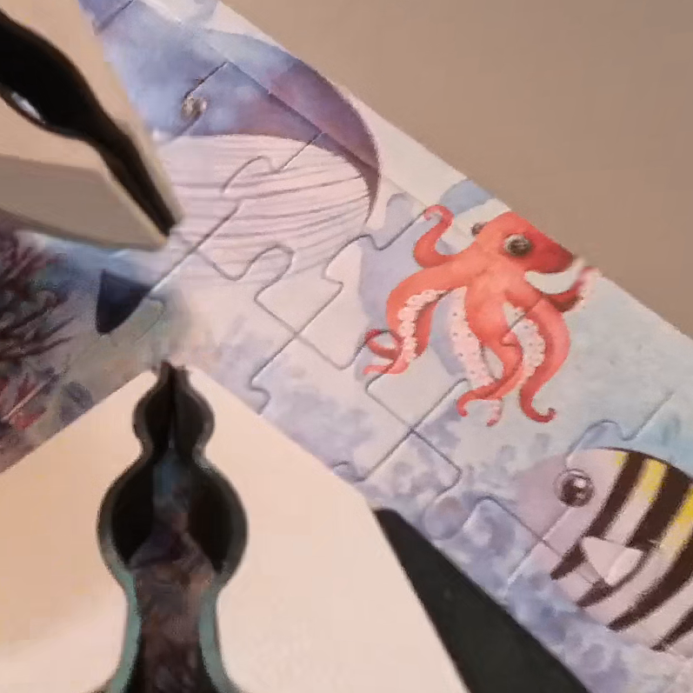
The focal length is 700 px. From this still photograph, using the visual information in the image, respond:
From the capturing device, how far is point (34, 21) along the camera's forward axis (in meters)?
0.119

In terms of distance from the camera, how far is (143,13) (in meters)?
0.200

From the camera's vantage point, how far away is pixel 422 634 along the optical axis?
77mm

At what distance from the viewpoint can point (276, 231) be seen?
179 mm

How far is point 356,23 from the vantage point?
0.208 meters

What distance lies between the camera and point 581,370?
0.576 feet

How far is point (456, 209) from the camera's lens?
7.42 inches

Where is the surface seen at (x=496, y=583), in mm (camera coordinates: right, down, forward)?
(28, 50, 152)

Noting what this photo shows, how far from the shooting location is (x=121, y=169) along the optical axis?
131 mm

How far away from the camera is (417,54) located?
0.206m
